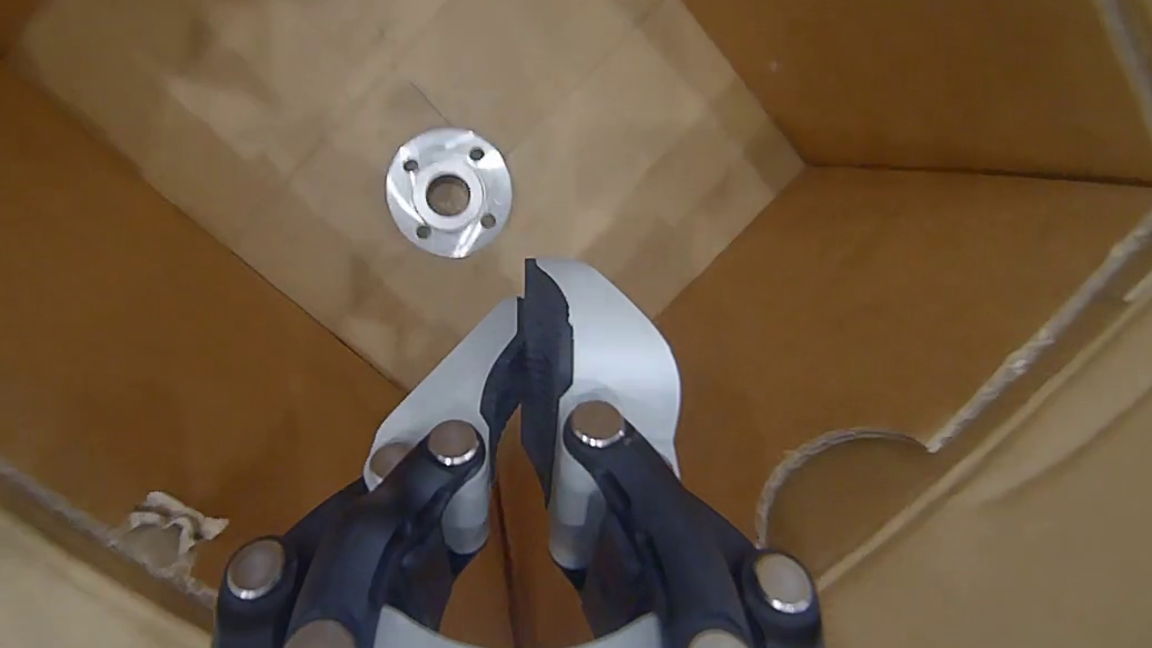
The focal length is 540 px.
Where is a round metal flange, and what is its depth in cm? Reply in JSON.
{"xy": [449, 185], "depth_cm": 24.3}
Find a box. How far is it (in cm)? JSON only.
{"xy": [880, 70], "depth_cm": 17.1}
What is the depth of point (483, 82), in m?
0.234
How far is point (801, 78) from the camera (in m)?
0.209
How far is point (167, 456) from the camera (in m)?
0.136
